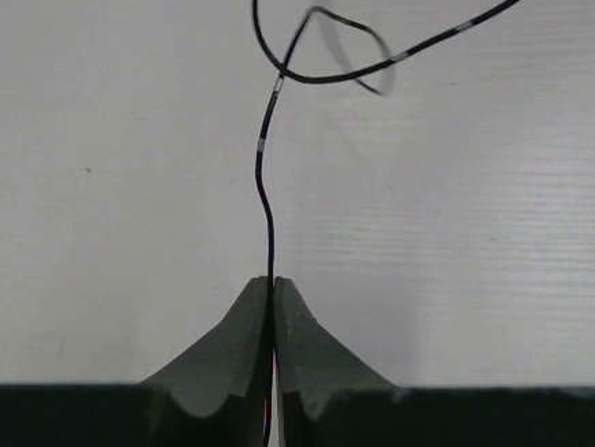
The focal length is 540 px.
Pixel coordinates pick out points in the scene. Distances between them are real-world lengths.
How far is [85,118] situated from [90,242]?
0.061 m

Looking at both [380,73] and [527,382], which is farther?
[380,73]

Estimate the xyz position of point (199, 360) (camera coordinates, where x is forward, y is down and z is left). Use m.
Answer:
(0.088, 0.023, 0.016)

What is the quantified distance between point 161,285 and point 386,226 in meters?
0.106

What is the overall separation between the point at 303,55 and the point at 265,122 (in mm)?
36

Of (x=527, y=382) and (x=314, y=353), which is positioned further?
(x=527, y=382)

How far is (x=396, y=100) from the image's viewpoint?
0.245m

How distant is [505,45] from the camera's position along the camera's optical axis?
0.797 feet

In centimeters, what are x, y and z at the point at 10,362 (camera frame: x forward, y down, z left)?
(24.9, 6.7, 13.8)

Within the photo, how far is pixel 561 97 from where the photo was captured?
9.37 inches

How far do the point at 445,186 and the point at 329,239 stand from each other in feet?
0.184

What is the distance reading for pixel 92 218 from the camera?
0.828ft

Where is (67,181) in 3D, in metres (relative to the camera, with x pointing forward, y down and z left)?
(0.256, -0.021, 0.112)

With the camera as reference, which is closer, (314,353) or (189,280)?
(314,353)

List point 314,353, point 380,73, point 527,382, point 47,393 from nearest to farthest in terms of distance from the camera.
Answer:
1. point 47,393
2. point 314,353
3. point 527,382
4. point 380,73

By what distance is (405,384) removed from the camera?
0.229 metres

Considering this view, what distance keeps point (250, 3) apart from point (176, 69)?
0.047 metres

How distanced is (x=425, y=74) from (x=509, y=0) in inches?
1.99

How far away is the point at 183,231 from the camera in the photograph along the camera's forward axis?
0.247 m

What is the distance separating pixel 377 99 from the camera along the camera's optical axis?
0.245 m

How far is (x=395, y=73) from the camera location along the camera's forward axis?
9.68 inches

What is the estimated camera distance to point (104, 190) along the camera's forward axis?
0.253 m

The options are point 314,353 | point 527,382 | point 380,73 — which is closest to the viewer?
point 314,353
